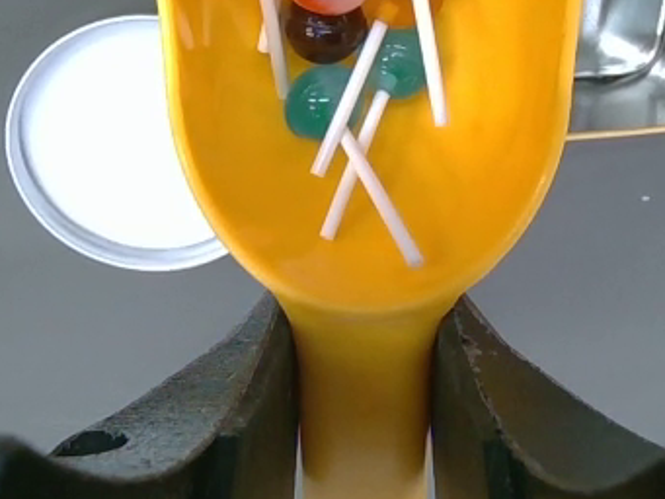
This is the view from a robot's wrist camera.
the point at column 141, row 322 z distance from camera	28 cm
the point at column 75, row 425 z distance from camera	30 cm
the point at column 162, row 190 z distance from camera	26 cm
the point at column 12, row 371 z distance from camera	29 cm
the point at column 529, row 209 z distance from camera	11 cm
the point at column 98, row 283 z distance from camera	27 cm
